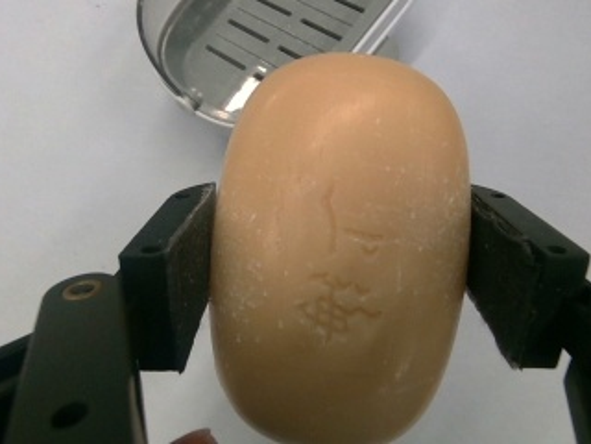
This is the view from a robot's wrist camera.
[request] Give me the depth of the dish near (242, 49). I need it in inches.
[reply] 7.1 in
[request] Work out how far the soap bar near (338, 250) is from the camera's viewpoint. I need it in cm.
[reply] 7.7 cm
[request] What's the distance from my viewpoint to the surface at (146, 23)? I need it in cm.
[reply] 17.1 cm
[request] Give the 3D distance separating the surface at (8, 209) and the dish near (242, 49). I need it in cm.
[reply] 14.4 cm
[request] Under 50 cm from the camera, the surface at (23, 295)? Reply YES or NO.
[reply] YES
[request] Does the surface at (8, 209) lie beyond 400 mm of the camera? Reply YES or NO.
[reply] NO
